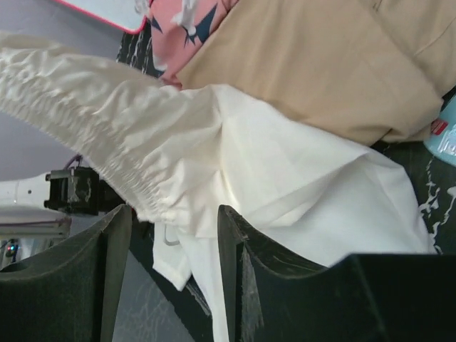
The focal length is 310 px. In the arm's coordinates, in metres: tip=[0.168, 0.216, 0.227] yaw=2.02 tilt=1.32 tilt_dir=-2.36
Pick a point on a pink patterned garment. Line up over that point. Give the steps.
Pink patterned garment: pixel (185, 19)
Where the gripper would land: (345, 230)
Error right in the picture ≈ -0.166 m
Error up in the picture ≈ 0.316 m
Picture right, in the arm's axes = (cos(yaw), sin(yaw)) = (cos(2.02), sin(2.02)) = (-0.434, 0.901)
Picture up, in the arm's axes = (-sin(yaw), cos(yaw)) = (-0.901, -0.434)
Move = error right × picture right + error up × picture up = -0.166 × (-0.434, 0.901) + 0.316 × (-0.901, -0.434) = (-0.213, -0.287) m
Goal = tip + move = (0.168, 0.216) + (-0.213, -0.287) = (-0.045, -0.071) m
Length of the move = √((-0.213)² + (-0.287)²) = 0.357 m
Lined up to begin with (within 0.02 m)? 0.357 ≥ 0.02, so no
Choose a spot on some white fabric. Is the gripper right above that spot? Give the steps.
White fabric: pixel (192, 149)
Where the gripper would land: (345, 230)
Error right in the picture ≈ -0.115 m
Error up in the picture ≈ 0.090 m
Picture right, in the arm's axes = (cos(yaw), sin(yaw)) = (cos(2.02), sin(2.02)) = (-0.434, 0.901)
Picture up, in the arm's axes = (-sin(yaw), cos(yaw)) = (-0.901, -0.434)
Move = error right × picture right + error up × picture up = -0.115 × (-0.434, 0.901) + 0.090 × (-0.901, -0.434) = (-0.031, -0.143) m
Goal = tip + move = (0.168, 0.216) + (-0.031, -0.143) = (0.137, 0.073) m
Length of the move = √((-0.031)² + (-0.143)²) = 0.146 m
Lined up (within 0.02 m)? 0.146 ≥ 0.02, so no
